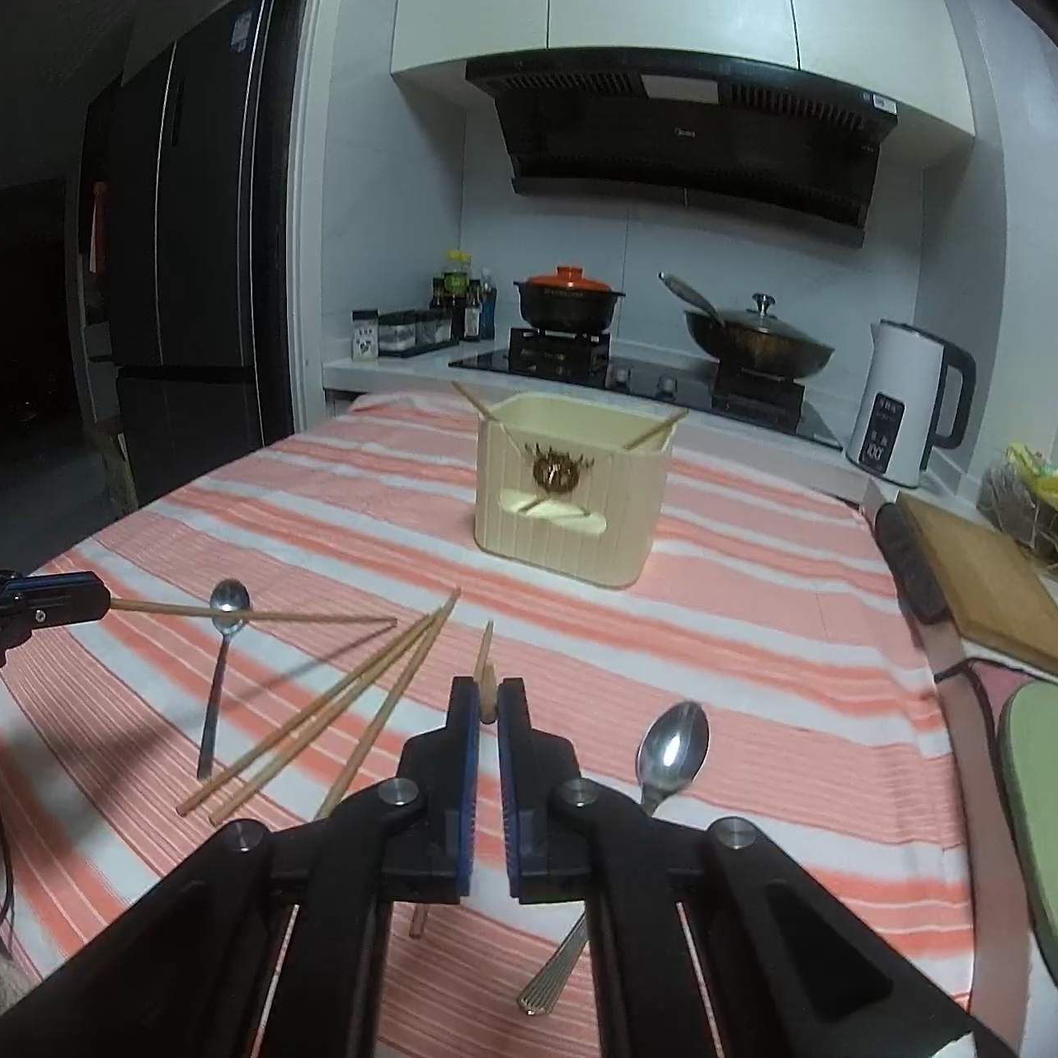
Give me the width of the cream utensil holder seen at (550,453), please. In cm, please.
roughly 16.0 centimeters
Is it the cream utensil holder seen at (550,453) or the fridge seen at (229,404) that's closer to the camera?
the cream utensil holder
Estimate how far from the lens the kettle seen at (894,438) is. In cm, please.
roughly 55.1 centimeters
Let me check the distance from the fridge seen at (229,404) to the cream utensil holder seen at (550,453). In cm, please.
roughly 96.8 centimeters
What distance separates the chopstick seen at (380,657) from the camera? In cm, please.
roughly 34.5 centimeters
